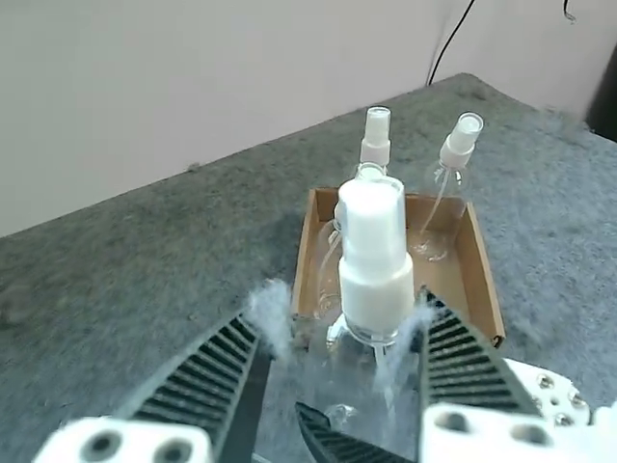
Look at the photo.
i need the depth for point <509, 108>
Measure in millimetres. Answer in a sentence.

From the viewpoint of this photo, point <509, 108> is 622 millimetres away.

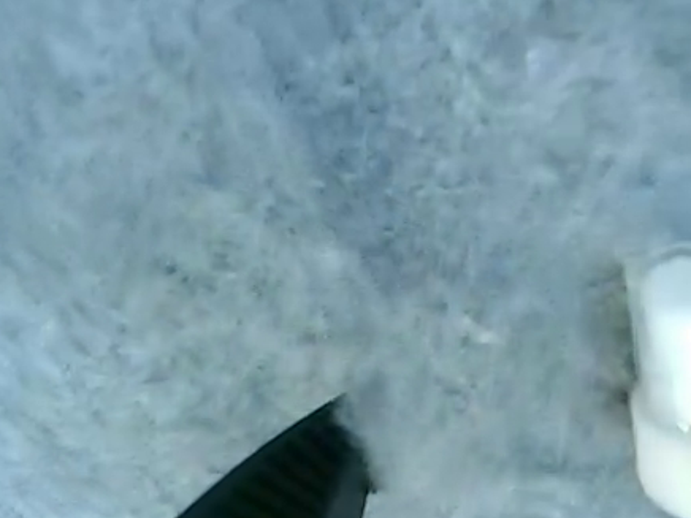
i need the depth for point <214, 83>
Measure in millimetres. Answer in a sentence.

From the viewpoint of this photo, point <214, 83> is 128 millimetres away.

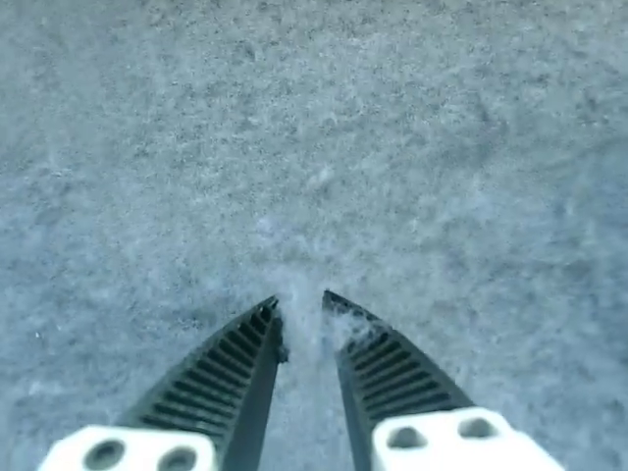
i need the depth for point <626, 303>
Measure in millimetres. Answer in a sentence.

From the viewpoint of this photo, point <626, 303> is 160 millimetres away.

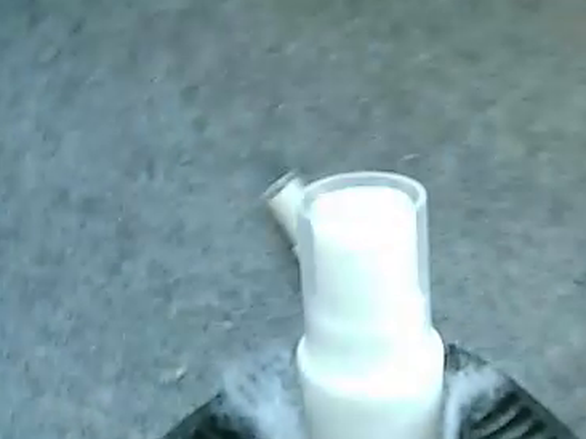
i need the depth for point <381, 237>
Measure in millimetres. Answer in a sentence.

From the viewpoint of this photo, point <381, 237> is 94 millimetres away.

